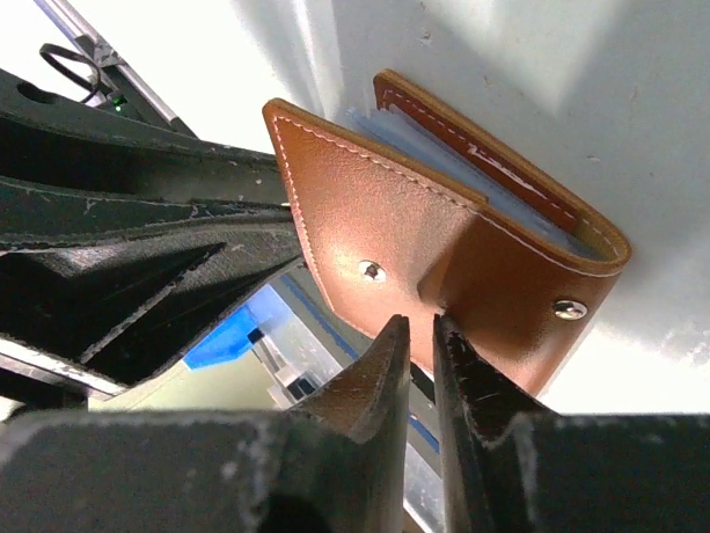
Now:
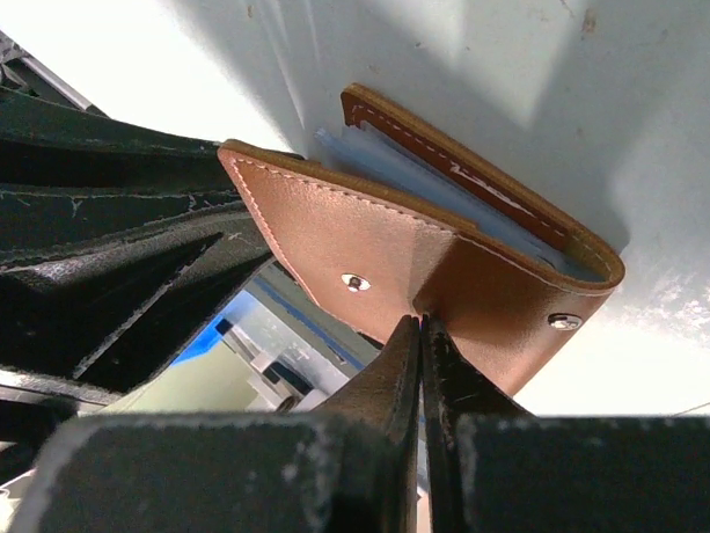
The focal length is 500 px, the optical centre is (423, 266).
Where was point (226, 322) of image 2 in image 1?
[258, 332]
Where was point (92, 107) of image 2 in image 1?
[176, 119]
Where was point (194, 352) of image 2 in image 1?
[222, 358]
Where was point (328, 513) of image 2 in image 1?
on the gripper
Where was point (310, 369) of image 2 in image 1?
hidden
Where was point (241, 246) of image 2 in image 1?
moved
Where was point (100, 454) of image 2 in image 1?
on the gripper
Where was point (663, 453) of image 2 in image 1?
on the gripper
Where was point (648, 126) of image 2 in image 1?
out of view
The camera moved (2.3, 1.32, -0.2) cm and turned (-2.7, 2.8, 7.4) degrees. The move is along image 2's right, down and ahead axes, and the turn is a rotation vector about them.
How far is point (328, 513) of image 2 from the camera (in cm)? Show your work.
In image 1: it moves with the camera, so can't triangulate
Depth: about 3.1 cm
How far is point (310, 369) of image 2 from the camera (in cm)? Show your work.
In image 1: hidden, so can't triangulate
Depth: about 50.5 cm
